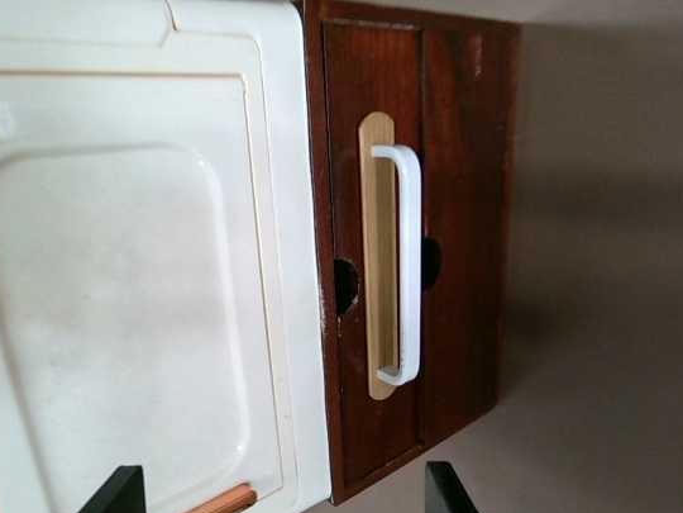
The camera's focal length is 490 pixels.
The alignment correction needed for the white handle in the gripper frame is 6.4 centimeters right and 10.9 centimeters up.
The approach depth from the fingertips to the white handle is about 15.0 centimeters.
